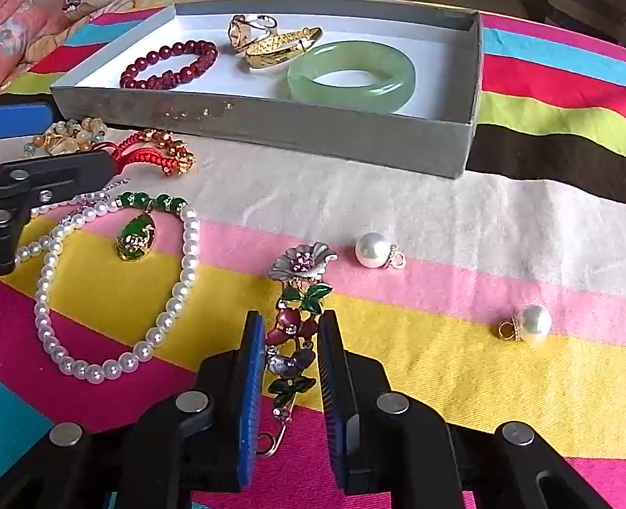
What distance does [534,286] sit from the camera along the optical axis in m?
0.144

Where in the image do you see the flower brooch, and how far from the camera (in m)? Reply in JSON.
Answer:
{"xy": [296, 311], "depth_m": 0.123}

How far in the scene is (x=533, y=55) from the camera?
0.882 feet

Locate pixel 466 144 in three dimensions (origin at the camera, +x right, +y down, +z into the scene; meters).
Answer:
(0.068, -0.047, 0.165)

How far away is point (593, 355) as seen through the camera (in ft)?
0.401

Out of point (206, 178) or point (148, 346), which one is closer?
point (148, 346)

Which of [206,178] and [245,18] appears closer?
[206,178]

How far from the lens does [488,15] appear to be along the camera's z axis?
0.326m

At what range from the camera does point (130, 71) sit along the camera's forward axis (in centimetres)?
27.8

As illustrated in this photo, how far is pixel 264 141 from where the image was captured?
208 millimetres

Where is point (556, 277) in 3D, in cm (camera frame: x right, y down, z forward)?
(9.9, 1.1, 14.5)

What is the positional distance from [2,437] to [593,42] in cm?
52.3

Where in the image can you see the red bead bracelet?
[170,63]

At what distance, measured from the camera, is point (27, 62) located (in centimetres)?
87.8

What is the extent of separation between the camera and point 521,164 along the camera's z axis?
0.612 ft

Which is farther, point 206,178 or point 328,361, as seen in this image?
point 206,178

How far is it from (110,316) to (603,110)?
304 mm

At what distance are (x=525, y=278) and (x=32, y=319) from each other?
212mm

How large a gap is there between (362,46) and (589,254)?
18.6 centimetres
